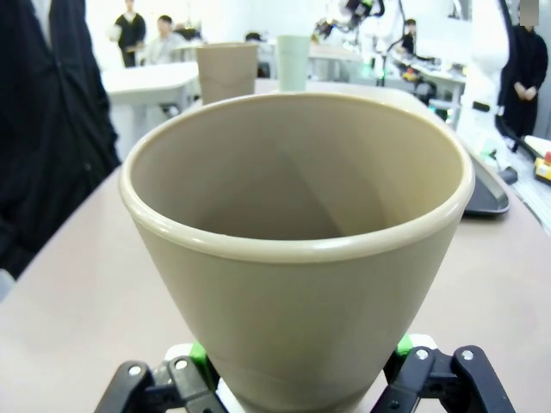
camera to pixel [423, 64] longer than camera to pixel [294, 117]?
yes
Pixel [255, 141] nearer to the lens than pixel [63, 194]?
yes
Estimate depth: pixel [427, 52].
204.3 cm
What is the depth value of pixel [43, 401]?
14.2 cm
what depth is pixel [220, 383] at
17.3 cm
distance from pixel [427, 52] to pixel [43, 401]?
270.6 cm
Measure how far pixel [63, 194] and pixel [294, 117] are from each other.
54.8 cm
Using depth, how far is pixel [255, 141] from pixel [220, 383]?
14.7 cm
